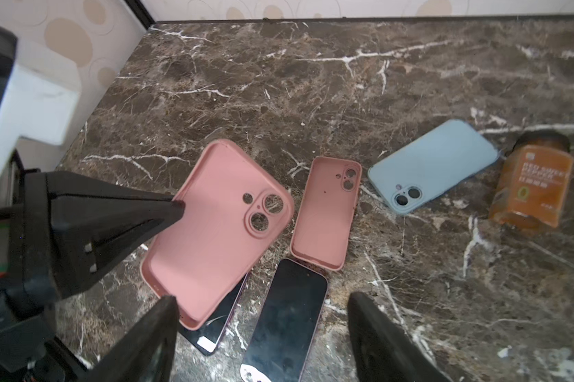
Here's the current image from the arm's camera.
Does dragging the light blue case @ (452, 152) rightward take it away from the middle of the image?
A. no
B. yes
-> B
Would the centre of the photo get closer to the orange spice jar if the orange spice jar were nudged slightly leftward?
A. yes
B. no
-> A
